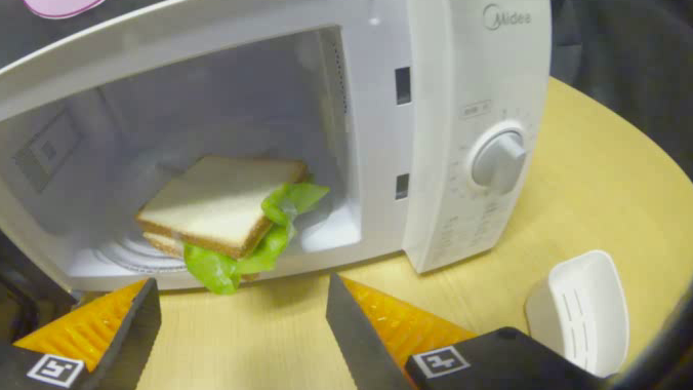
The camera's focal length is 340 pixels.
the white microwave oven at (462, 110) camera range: 16.2 cm.
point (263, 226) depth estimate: 22.8 cm.
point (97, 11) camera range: 35.6 cm.
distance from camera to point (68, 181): 27.6 cm.
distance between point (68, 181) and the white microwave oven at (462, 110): 39.3 cm.
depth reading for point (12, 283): 15.7 cm.
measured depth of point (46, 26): 32.8 cm.
